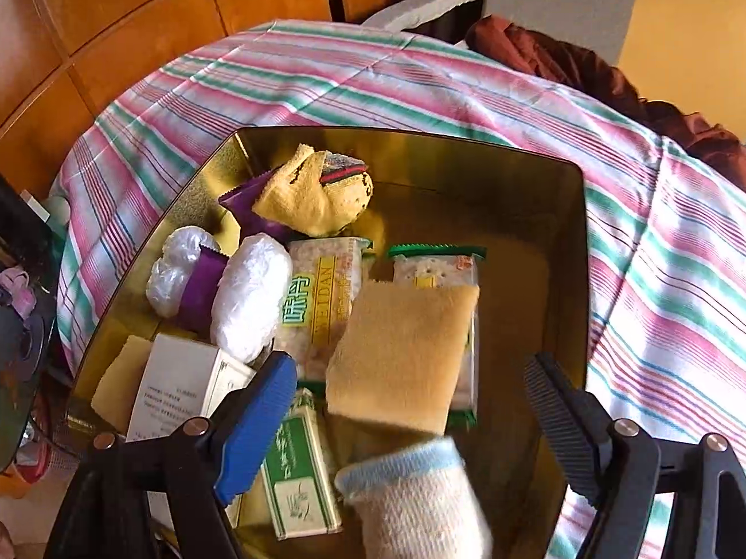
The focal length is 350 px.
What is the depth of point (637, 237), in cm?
22.9
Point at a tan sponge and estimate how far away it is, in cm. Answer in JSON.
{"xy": [403, 356], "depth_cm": 14.3}
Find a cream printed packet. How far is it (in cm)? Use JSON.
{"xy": [320, 299], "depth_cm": 19.8}
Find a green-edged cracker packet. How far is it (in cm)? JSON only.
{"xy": [438, 267], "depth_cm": 20.7}
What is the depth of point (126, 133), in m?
0.402
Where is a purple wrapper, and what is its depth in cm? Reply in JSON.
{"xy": [243, 201], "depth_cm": 23.8}
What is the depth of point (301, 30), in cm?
51.1
